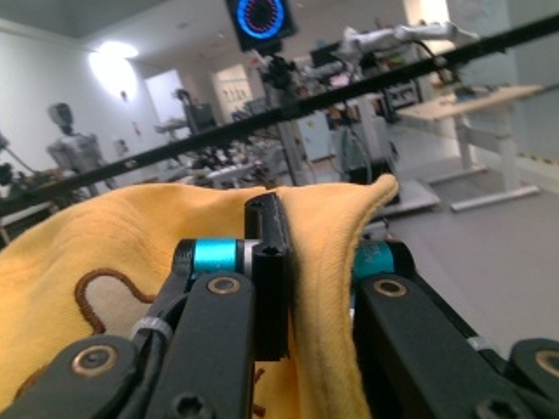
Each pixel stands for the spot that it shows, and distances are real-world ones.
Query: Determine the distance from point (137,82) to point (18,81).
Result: approx 79.4 inches
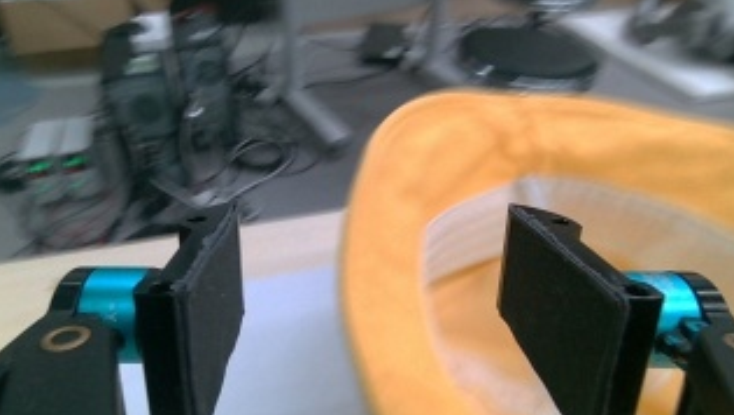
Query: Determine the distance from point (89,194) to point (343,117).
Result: approx 34.2 inches
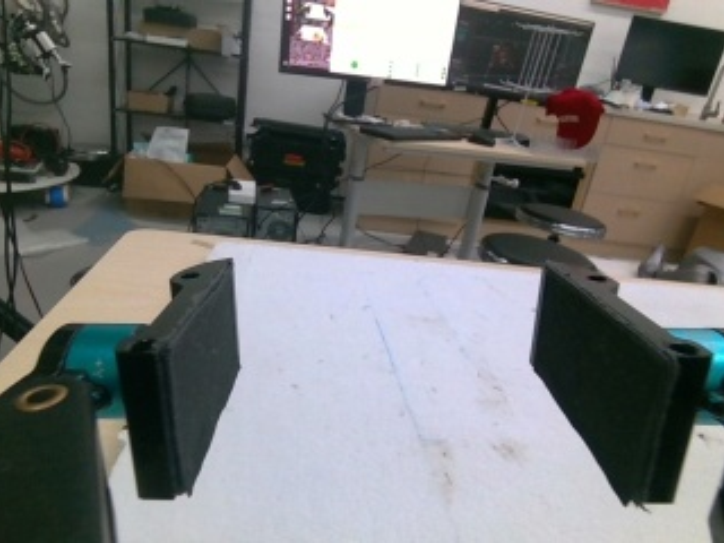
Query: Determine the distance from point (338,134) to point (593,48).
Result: approx 68.1 inches
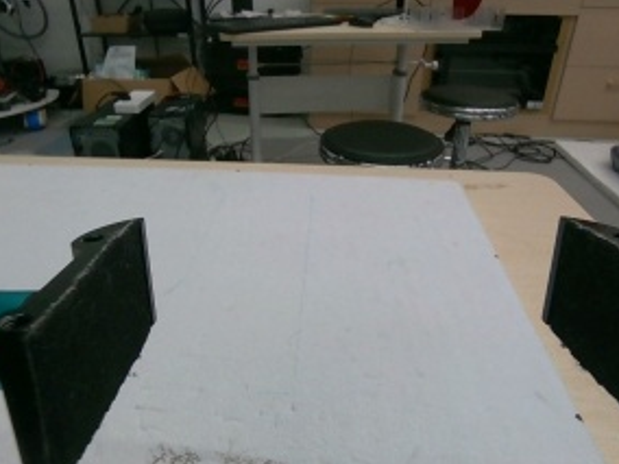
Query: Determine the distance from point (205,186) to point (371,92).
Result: approx 63.1 inches
